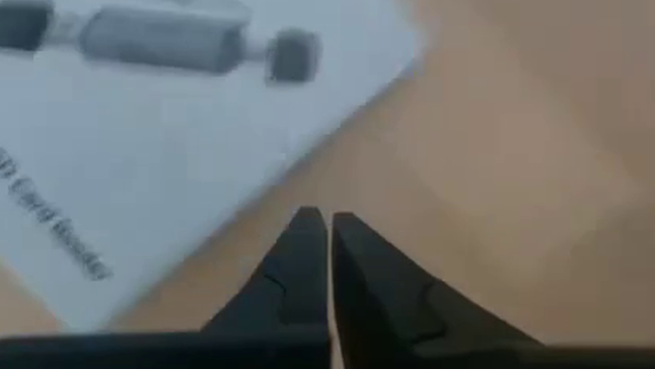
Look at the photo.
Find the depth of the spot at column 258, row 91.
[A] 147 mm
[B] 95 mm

A

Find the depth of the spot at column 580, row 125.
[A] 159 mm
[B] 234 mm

A

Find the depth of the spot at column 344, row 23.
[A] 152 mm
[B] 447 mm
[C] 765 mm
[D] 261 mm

A

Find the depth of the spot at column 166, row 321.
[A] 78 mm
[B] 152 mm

B

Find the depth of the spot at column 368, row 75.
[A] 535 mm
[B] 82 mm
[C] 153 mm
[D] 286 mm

C

